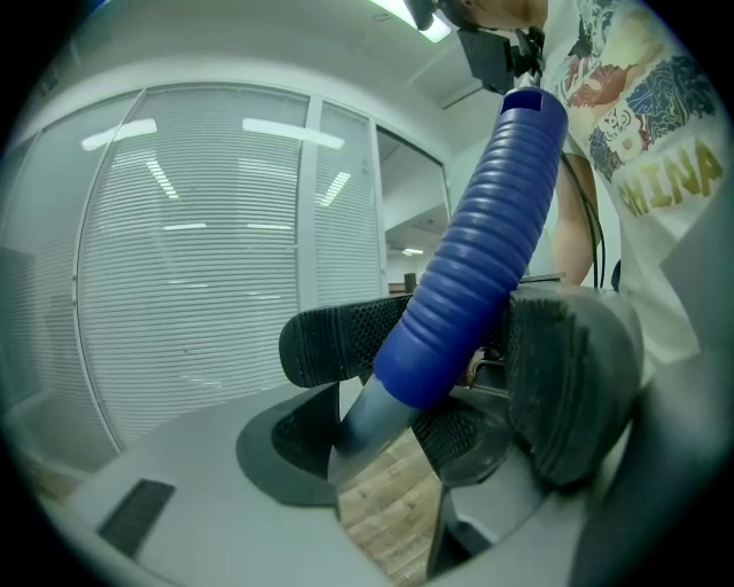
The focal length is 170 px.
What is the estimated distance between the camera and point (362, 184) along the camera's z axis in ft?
3.315

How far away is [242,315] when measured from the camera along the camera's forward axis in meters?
0.682

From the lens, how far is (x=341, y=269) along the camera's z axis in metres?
0.943

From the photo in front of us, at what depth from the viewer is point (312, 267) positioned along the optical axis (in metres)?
0.852

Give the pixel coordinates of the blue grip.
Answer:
(476,247)

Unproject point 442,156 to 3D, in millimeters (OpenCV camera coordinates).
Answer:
(768, -1485, 1512)

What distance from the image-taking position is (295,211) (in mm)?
805

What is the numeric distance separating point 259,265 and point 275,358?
453 mm

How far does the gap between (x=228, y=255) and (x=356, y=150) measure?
1019 mm

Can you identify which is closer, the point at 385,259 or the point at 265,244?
the point at 265,244

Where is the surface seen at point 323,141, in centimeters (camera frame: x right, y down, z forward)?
(-29.3, -94.9, 85.8)

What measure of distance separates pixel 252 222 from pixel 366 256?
2.085ft

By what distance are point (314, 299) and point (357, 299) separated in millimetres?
246

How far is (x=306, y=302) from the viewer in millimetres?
838

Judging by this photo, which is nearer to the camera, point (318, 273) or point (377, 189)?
point (318, 273)

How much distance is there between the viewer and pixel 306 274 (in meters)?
0.838

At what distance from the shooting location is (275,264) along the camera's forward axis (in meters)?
0.765
